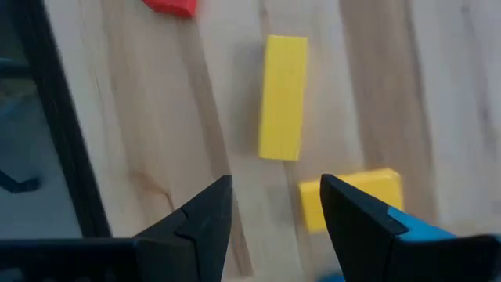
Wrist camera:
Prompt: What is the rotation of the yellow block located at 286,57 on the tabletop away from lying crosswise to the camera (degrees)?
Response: 86

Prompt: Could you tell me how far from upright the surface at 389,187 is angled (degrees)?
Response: 80

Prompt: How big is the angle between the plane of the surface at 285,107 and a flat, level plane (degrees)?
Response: 1

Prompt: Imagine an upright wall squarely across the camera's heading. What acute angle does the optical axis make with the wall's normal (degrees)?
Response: 82

